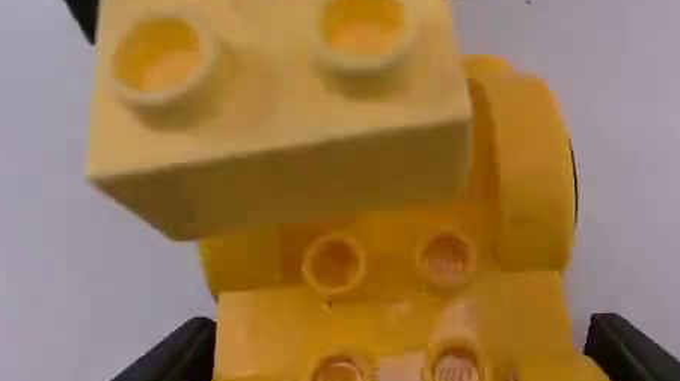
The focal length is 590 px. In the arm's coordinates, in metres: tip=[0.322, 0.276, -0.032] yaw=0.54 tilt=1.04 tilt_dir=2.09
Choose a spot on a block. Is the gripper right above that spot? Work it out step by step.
Block: at (281, 85)
Spot straight below the gripper: (410, 350)
Offset right in the image ≈ -0.011 m
Offset up in the image ≈ 0.008 m
Image right, in the arm's axes = (cos(yaw), sin(yaw)) = (cos(0.54), sin(0.54)) = (0.858, 0.514)
Image up, in the arm's axes = (-sin(yaw), cos(yaw)) = (-0.514, 0.858)
Move = offset right × image right + offset up × image up = -0.011 × (0.858, 0.514) + 0.008 × (-0.514, 0.858) = (-0.014, 0.001) m
New position = tip + move = (0.322, 0.276) + (-0.014, 0.001) = (0.308, 0.277) m
Length of the move = √((-0.014)² + 0.001²) = 0.014 m
Lined up (within 0.02 m)? 0.014 < 0.02, so yes
